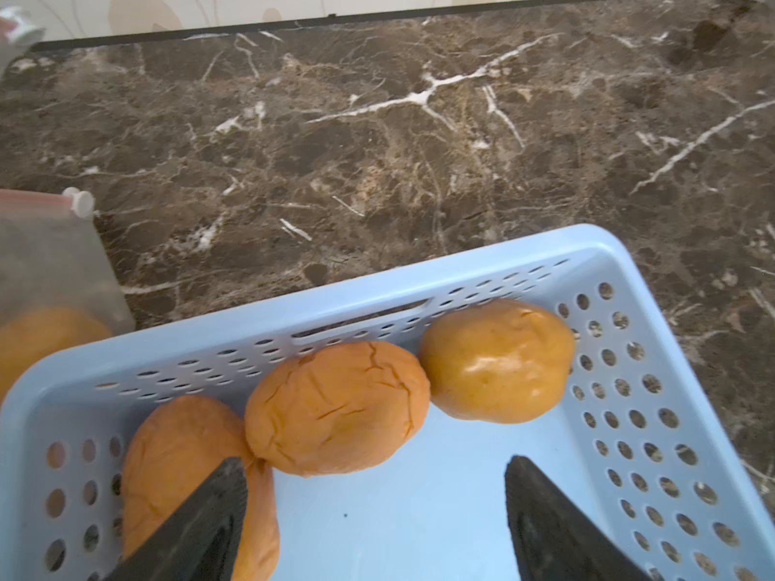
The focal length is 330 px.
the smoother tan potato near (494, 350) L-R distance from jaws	right by 5.7 centimeters
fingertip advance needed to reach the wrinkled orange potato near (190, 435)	3.6 centimeters
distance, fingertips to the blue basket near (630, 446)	14.4 centimeters
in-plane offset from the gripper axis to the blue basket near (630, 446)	right by 12.6 centimeters, then down by 4.9 centimeters
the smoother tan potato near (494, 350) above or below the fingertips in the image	above
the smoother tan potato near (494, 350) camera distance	15.7 centimeters
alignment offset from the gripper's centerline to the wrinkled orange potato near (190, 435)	left by 7.9 centimeters, then down by 2.7 centimeters
